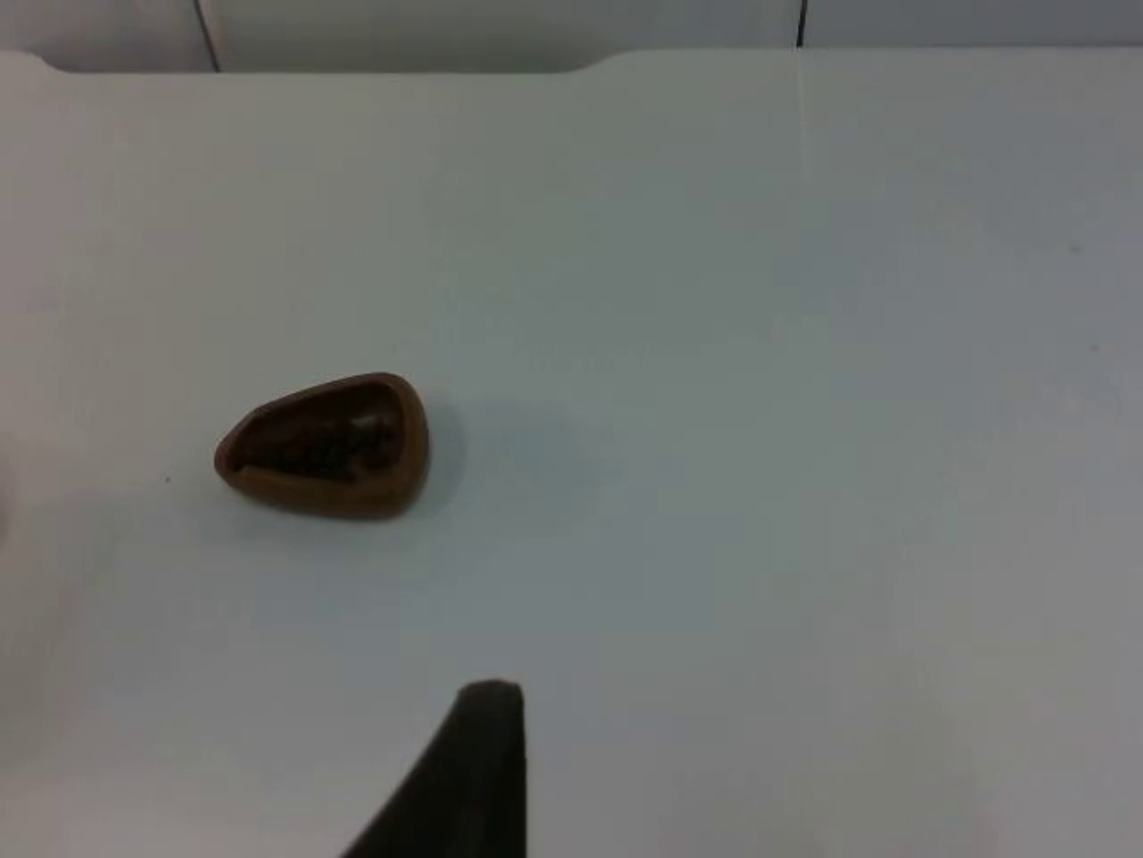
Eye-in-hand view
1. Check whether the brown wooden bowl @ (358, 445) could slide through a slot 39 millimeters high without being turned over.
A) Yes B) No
A
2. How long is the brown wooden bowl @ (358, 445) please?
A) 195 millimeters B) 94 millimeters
B
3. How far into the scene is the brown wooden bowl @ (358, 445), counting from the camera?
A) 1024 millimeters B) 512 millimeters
B
